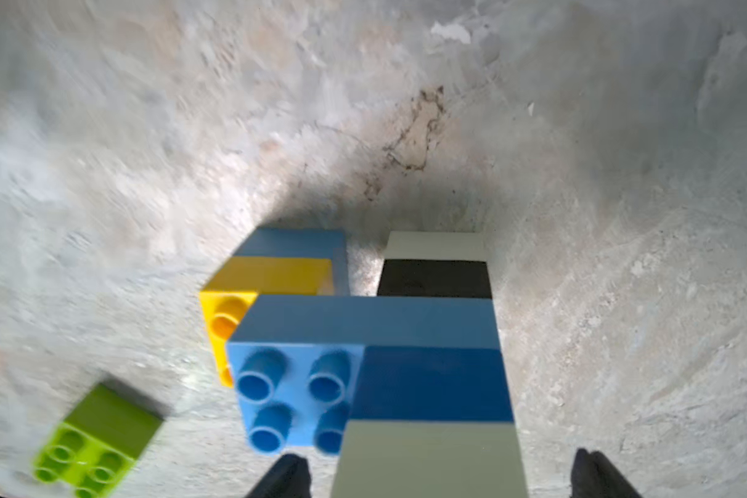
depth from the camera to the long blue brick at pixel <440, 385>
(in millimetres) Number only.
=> 87
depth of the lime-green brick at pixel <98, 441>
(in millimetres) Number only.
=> 166
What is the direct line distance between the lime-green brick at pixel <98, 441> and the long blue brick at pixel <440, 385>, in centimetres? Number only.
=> 16
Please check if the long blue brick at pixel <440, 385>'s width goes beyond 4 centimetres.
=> no
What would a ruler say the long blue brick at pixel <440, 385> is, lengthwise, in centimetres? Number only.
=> 3
